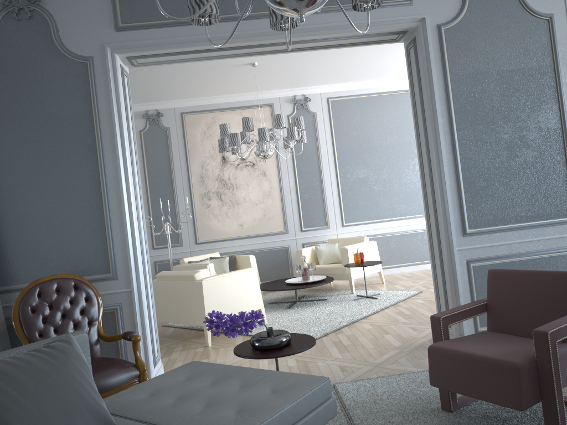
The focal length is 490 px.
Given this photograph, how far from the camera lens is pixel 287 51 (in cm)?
349

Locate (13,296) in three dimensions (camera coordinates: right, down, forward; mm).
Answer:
(-1703, 586, 3092)

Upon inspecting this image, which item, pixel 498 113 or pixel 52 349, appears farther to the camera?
pixel 498 113

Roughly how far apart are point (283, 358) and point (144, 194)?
3.96 metres

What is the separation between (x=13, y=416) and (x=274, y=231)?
5.43 m

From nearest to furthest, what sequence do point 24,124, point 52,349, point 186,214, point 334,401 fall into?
1. point 52,349
2. point 334,401
3. point 24,124
4. point 186,214

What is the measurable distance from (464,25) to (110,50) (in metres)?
2.36

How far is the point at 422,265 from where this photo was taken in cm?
698

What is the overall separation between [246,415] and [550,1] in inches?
132

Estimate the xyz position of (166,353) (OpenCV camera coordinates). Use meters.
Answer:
(-0.96, 1.23, 4.04)

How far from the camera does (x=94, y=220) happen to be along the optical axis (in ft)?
10.3

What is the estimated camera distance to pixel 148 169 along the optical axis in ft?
22.2

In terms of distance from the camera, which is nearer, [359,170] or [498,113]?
[498,113]

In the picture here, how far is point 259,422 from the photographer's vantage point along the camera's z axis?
1605mm

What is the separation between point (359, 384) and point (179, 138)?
4820 millimetres

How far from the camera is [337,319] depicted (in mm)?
4488

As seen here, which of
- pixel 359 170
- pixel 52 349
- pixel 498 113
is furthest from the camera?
pixel 359 170

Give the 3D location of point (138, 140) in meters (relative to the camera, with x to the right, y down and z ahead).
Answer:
(-2.00, -0.88, 6.76)

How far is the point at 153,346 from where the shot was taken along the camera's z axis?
3.23 meters

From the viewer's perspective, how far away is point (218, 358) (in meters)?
3.71

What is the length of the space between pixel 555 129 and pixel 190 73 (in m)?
3.82

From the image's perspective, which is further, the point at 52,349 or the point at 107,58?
the point at 107,58

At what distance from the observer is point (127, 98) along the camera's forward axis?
3.35m
